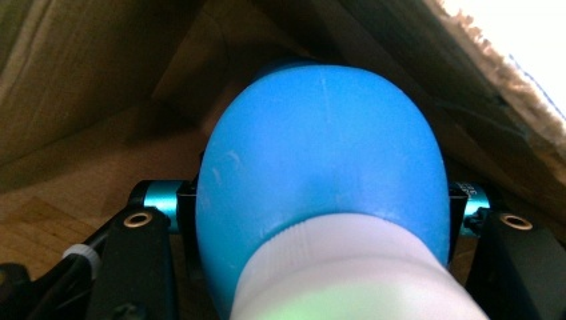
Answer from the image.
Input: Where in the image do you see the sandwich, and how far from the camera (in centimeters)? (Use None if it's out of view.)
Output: None
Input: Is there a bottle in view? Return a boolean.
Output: True
